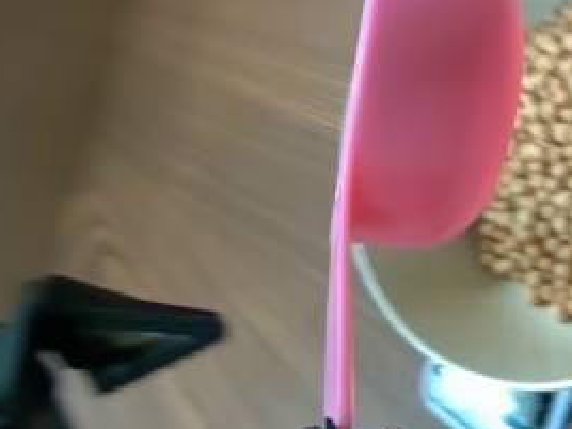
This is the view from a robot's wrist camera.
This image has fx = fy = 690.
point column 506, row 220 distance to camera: 0.260 metres.
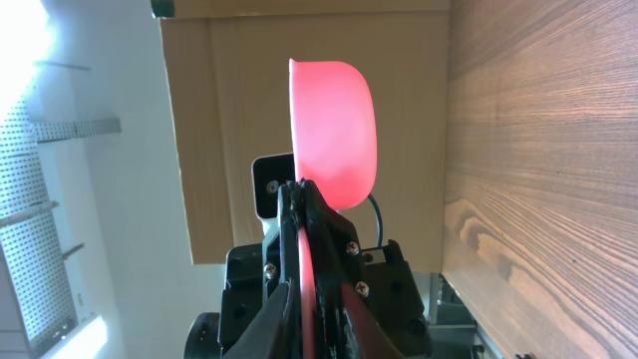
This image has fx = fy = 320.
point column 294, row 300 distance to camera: 0.086 metres.
